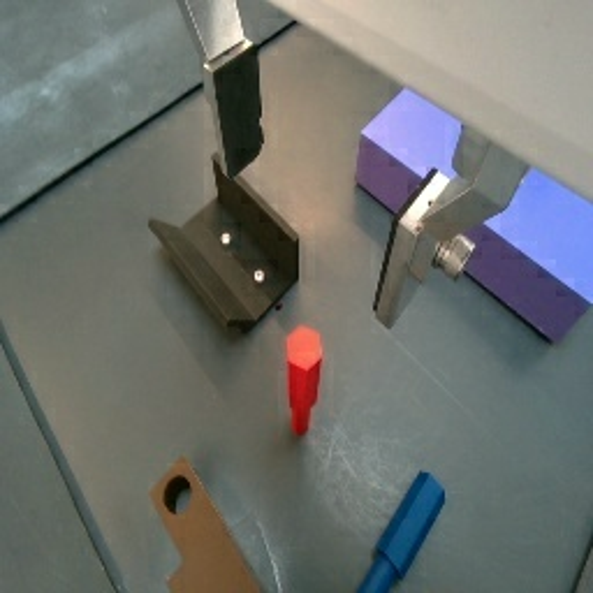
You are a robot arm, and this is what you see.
The surface at <276, 246> vs the surface at <480, 441>: how much deeper into the scene is the first? Reply in plain English.
=> How much farther the surface at <276, 246> is than the surface at <480, 441> from the camera: 5.1 centimetres.
How much farther from the viewer is the surface at <281, 96> than the surface at <577, 376>? Reply in plain English.
=> Along the optical axis, the surface at <281, 96> lies beyond the surface at <577, 376> by 17.0 centimetres.
what depth is the surface at <374, 381> at
Reply in plain English.
=> The distance from the camera to the surface at <374, 381> is 31.4 centimetres.
Say how far the surface at <276, 246> is from the surface at <209, 376>. Reply in plain English.
=> The distance separating the surface at <276, 246> and the surface at <209, 376> is roughly 10.8 centimetres.
What is the distance between the camera and the surface at <209, 376>? Reply in plain English.
=> The surface at <209, 376> sits 31.6 centimetres from the camera.
So how far is the surface at <480, 441> from the surface at <61, 290>? Reply in plain English.
=> The vector from the surface at <480, 441> to the surface at <61, 290> has a length of 39.7 centimetres.
distance camera the surface at <61, 290>
Reply in plain English.
=> The depth of the surface at <61, 290> is 35.5 centimetres.
